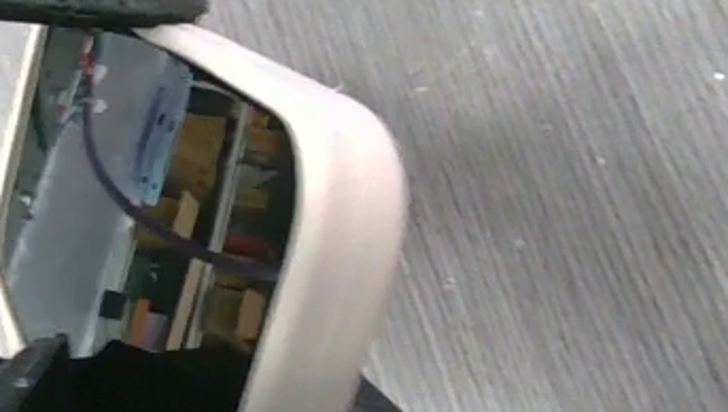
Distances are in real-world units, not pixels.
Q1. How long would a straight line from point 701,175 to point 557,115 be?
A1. 31mm

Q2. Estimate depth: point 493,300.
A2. 208mm

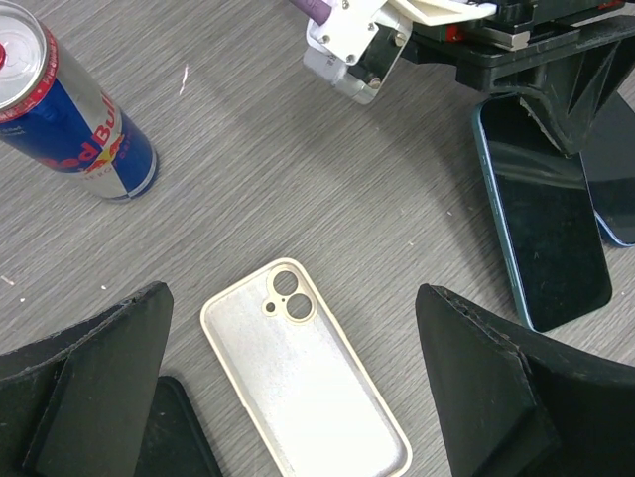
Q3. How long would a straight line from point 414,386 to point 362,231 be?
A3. 106mm

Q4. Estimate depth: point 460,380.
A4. 111mm

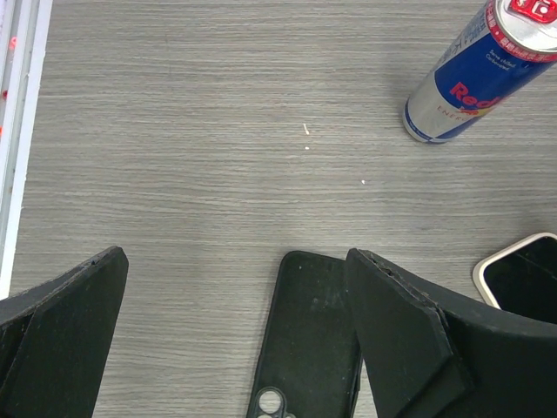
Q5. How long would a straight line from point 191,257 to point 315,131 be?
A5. 153mm

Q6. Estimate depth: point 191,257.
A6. 305mm

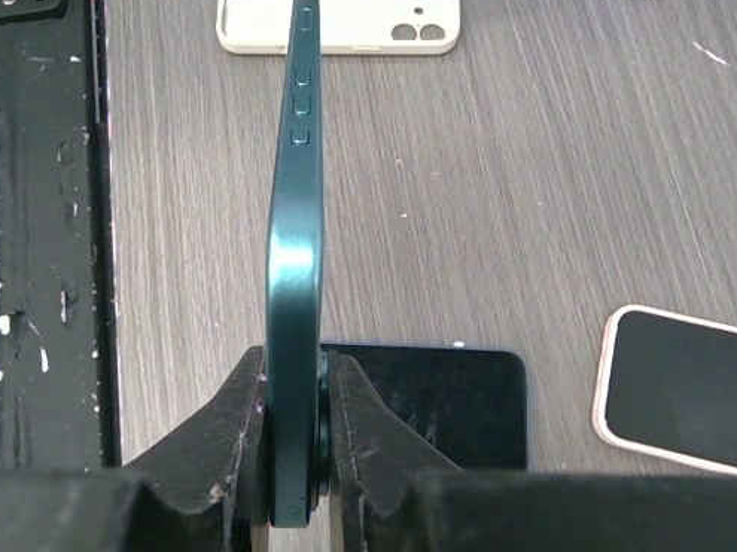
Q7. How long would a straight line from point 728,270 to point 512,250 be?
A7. 119mm

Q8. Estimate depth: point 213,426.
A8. 94mm

